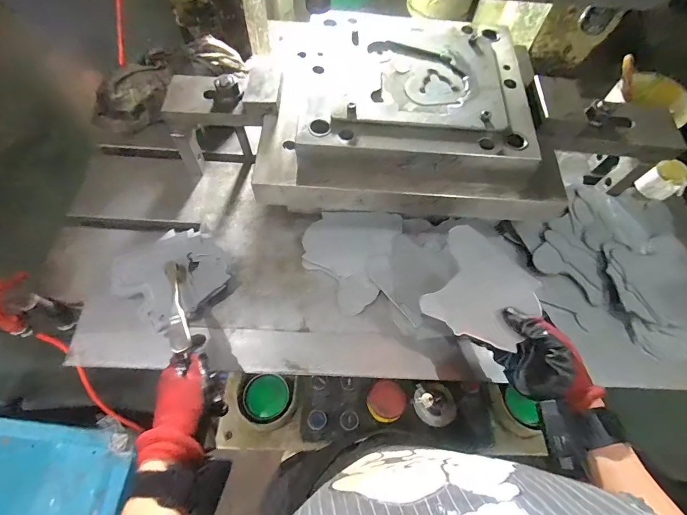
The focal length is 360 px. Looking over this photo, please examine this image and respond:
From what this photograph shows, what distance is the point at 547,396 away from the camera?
0.402 metres

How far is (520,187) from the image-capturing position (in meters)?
0.496

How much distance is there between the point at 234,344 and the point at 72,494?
40.67 inches

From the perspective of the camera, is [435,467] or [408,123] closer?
[435,467]

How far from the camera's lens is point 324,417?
22.36 inches

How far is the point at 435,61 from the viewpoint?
0.547 meters

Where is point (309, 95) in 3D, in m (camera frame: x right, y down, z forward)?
(-0.047, -0.223, 0.499)

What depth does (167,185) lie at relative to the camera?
2.185 feet

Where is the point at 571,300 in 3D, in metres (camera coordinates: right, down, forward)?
(0.372, 0.071, 0.593)

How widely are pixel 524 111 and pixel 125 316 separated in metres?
0.646

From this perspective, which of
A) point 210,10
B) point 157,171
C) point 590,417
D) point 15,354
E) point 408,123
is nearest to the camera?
point 590,417

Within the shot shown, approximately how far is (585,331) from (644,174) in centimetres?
32.5

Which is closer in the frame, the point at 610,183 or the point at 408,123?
the point at 408,123

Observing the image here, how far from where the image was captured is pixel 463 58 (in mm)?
545

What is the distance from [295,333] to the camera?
55.0 centimetres

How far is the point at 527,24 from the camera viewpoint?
829 millimetres

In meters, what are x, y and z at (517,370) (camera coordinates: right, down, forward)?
(0.205, 0.133, 0.427)

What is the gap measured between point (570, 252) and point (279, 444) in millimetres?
570

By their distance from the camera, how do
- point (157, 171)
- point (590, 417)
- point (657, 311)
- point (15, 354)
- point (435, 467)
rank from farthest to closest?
point (15, 354), point (157, 171), point (657, 311), point (590, 417), point (435, 467)

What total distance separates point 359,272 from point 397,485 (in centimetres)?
34.8

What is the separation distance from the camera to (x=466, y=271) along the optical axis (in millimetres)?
469

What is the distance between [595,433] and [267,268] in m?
0.476

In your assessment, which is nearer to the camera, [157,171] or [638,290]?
[638,290]
